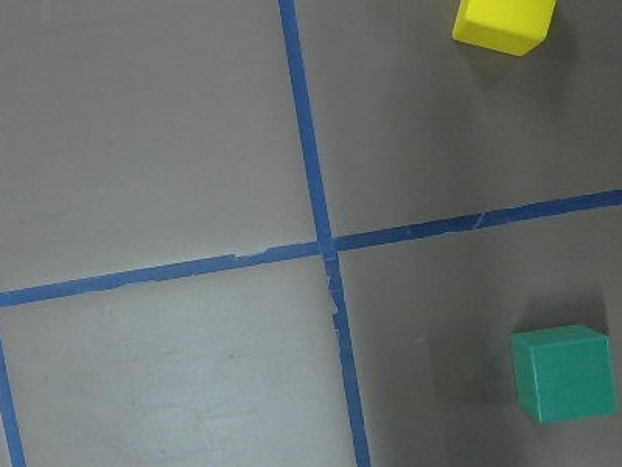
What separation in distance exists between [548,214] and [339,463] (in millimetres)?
221

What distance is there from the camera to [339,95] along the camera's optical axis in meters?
0.484

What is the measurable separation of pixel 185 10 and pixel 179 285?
18.1cm

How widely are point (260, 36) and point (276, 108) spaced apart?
4.7 centimetres

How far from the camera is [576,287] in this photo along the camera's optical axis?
48.6 centimetres

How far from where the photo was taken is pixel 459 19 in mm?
458

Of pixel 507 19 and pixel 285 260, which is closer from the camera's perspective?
pixel 507 19

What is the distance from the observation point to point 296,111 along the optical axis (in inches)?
19.08

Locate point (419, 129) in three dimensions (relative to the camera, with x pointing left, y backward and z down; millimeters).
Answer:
(-71, -484, -68)

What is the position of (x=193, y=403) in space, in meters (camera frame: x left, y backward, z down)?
(0.081, -0.492, 0.118)

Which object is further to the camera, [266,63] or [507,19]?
[266,63]

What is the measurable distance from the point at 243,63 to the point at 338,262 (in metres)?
0.145

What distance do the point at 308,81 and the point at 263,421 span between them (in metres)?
0.231

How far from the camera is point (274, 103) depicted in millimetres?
485

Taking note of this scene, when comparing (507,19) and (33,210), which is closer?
(507,19)

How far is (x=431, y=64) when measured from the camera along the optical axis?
483 millimetres

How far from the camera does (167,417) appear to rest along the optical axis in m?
0.492

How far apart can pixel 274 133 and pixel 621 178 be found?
0.760 feet

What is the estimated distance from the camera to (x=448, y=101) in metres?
0.483

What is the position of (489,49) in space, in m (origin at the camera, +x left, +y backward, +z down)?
(-0.116, -0.482, -0.120)

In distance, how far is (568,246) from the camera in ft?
1.591
